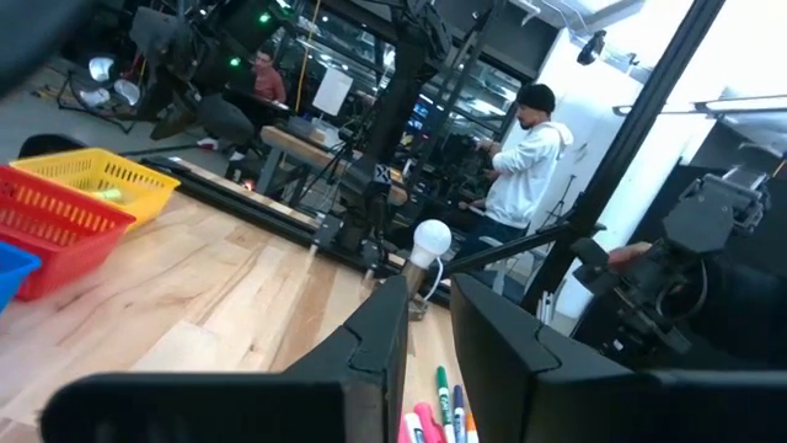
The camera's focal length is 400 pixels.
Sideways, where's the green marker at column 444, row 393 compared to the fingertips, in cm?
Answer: I'd say 4.4 centimeters right.
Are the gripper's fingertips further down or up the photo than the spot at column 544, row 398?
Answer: The gripper's fingertips are further up in the photo.
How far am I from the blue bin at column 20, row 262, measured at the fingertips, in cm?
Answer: approx 32.5 centimeters
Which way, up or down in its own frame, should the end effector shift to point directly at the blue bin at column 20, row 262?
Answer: Move the gripper down.
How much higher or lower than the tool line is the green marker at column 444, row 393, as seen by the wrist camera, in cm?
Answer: 27.8 centimeters down.
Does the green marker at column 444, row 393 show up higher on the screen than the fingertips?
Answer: No.
